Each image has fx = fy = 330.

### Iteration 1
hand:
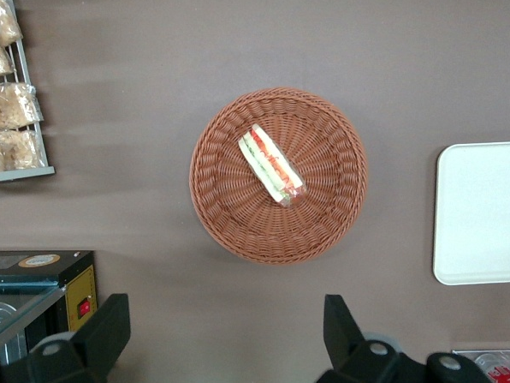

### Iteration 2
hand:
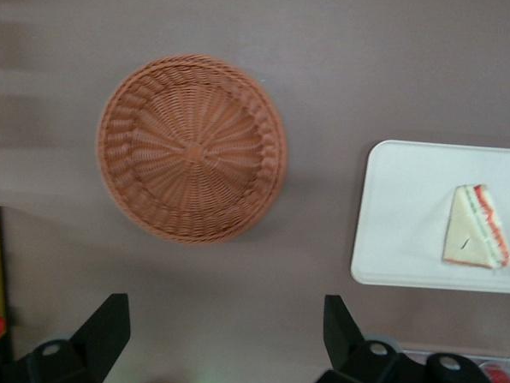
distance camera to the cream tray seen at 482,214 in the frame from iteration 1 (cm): 61.3
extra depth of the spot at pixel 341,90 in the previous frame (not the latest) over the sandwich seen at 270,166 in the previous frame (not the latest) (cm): 7.9
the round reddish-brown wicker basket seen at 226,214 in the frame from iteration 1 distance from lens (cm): 59.5
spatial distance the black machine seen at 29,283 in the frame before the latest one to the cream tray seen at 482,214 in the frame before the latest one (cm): 78.1
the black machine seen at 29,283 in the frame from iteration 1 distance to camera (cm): 50.1
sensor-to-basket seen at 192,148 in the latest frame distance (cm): 54.9
